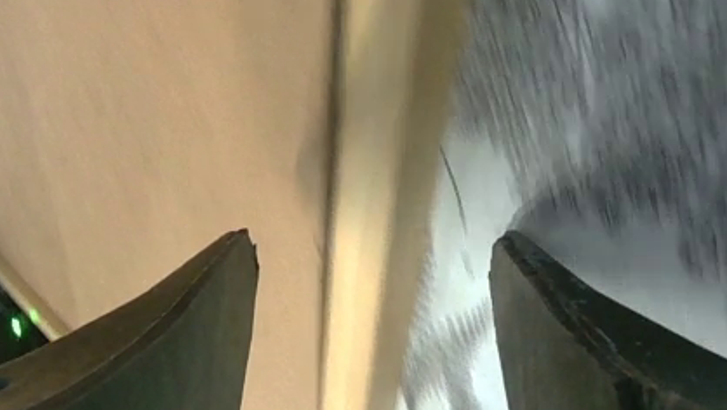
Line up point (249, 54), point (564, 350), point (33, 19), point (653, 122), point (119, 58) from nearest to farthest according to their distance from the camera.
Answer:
point (564, 350)
point (653, 122)
point (249, 54)
point (119, 58)
point (33, 19)

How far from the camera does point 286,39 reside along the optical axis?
0.16 meters

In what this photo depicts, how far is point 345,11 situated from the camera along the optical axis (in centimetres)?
13.8

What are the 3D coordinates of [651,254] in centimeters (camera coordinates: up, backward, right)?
(-0.8, -12.9, 4.9)

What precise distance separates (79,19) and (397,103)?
0.13 meters

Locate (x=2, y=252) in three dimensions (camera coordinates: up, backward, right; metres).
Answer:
(-0.026, -0.421, -0.200)

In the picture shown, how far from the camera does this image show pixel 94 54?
0.737ft

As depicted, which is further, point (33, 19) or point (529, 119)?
point (33, 19)

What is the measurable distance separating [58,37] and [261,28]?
11.0 centimetres

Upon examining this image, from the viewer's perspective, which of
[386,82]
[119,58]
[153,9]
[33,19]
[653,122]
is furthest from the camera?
[33,19]

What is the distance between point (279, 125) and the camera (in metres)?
0.17

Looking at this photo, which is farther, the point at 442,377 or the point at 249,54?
the point at 442,377

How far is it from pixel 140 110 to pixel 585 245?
13.9cm

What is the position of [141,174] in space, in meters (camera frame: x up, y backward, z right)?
(0.010, -0.242, -0.071)

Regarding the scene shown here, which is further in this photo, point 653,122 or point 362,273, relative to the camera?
point 362,273

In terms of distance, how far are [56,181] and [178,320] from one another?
9.21 inches

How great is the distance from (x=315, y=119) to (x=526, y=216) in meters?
0.05

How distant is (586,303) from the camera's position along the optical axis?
10.1 cm

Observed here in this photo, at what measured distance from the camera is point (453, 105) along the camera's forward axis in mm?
143

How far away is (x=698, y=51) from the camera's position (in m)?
0.10

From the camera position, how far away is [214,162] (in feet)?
0.67

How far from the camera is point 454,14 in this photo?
0.13m

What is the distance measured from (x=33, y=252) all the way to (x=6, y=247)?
47 millimetres
